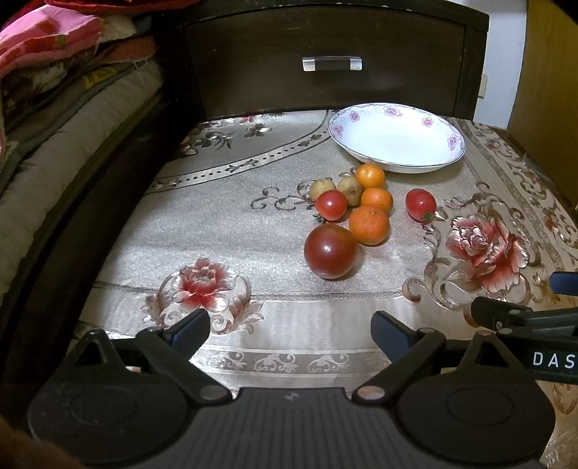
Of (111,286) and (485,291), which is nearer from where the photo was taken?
(485,291)

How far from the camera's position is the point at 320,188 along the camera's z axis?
25.9 centimetres

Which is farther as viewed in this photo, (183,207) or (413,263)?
(183,207)

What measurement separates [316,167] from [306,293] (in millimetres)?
172

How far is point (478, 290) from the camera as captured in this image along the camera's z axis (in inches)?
7.35

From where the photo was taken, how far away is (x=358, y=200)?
25.7cm

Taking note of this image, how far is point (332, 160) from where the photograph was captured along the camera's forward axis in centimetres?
32.5

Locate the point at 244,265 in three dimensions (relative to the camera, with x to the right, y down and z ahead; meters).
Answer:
(-0.040, 0.014, 0.230)

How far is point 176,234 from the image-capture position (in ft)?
0.86

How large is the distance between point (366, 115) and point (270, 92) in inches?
6.40

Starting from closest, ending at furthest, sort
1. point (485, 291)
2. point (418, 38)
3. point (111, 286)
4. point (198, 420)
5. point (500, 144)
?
point (198, 420) → point (485, 291) → point (111, 286) → point (418, 38) → point (500, 144)

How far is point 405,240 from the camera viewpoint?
0.760ft

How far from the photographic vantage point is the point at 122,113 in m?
0.28

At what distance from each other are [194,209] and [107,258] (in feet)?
0.38

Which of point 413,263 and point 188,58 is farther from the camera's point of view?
point 188,58

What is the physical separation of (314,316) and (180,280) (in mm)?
120

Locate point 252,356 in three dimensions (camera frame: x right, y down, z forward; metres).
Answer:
(-0.027, 0.075, 0.177)

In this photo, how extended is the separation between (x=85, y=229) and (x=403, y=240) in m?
0.33

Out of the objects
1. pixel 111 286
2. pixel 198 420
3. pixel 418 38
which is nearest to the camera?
pixel 198 420

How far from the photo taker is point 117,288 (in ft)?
0.72

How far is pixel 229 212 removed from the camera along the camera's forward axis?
0.907 ft

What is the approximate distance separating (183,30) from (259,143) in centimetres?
24.1

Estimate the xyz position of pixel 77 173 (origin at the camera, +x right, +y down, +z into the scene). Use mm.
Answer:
(-235, -84, 218)
